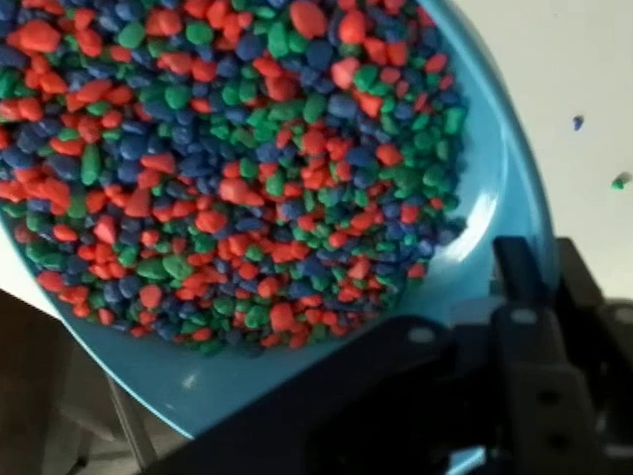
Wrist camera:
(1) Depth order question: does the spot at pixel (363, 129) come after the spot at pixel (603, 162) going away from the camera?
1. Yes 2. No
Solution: 2. No
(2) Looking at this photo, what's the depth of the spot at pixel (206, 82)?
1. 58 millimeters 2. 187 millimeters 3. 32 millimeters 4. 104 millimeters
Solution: 2. 187 millimeters
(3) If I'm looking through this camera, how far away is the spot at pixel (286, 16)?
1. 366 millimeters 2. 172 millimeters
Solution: 2. 172 millimeters
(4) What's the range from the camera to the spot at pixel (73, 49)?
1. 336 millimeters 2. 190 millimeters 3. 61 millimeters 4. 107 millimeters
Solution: 2. 190 millimeters
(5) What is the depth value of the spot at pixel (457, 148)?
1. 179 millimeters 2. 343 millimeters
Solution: 1. 179 millimeters
